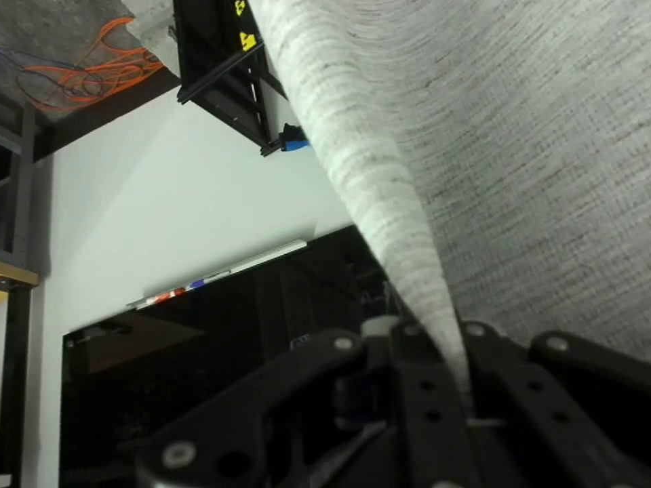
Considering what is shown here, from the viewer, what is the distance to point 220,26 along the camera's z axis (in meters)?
1.433

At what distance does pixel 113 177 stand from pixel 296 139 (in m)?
0.819

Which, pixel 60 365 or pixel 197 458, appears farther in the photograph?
pixel 60 365

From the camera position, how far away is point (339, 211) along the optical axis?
54.83 inches

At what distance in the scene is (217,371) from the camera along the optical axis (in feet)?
4.570

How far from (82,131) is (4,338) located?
33.20 inches

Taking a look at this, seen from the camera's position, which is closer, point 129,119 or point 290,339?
point 290,339

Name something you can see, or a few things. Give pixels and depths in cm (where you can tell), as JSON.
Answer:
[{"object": "black glossy panel", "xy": [190, 379], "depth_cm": 142.1}, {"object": "curtain", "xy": [563, 169]}]

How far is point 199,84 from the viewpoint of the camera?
4.035 ft

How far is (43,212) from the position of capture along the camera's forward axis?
6.401 feet

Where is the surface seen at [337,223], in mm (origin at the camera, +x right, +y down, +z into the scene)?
(33, -58, 1385)

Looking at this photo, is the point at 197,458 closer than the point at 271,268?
Yes

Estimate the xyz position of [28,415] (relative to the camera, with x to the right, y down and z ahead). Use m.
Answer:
(-0.993, 0.575, 1.648)

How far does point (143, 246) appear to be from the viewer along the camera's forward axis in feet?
5.464

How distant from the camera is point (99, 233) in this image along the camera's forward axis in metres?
1.778

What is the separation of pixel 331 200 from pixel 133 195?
30.55 inches

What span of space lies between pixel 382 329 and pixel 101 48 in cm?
200.0

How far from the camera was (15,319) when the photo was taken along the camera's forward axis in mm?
1764
